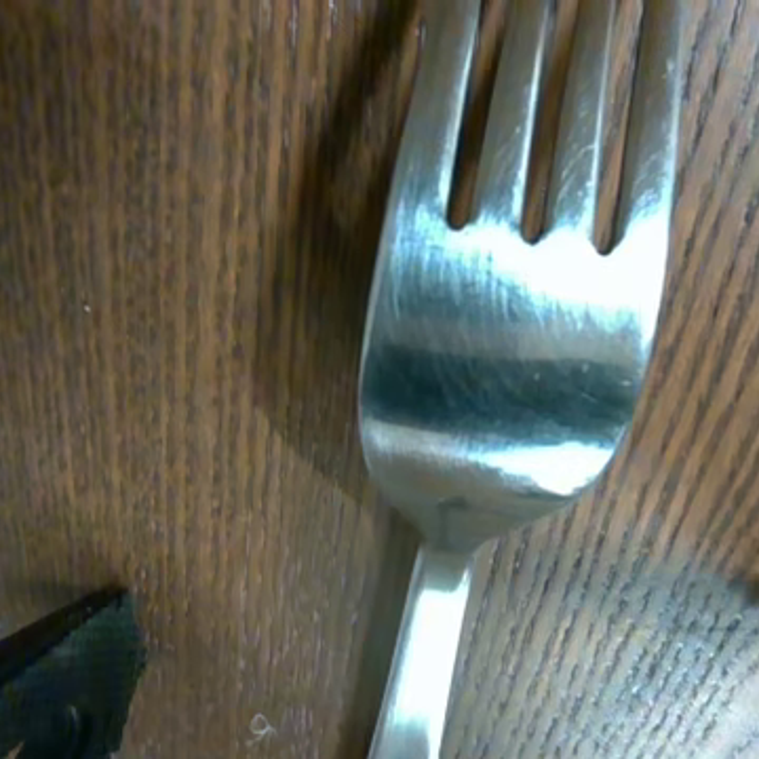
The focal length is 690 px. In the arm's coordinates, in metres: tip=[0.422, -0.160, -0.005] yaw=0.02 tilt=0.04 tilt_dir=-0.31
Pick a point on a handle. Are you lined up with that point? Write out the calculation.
Handle: pixel (410, 728)
Spot straight below the gripper: (456, 627)
Offset right in the image ≈ -0.007 m
Offset up in the image ≈ -0.020 m
Image right, in the arm's axes = (cos(yaw), sin(yaw)) = (cos(0.02), sin(0.02)) = (1.000, 0.020)
Image up, in the arm's axes = (-sin(yaw), cos(yaw)) = (-0.020, 1.000)
Move = offset right × image right + offset up × image up = -0.007 × (1.000, 0.020) + (-0.020) × (-0.020, 1.000) = (-0.007, -0.020) m
Goal = tip + move = (0.422, -0.160) + (-0.007, -0.020) = (0.415, -0.180) m
Distance to move = √((-0.007)² + (-0.020)²) = 0.021 m
Lined up (within 0.02 m)? 0.021 ≥ 0.02, so no
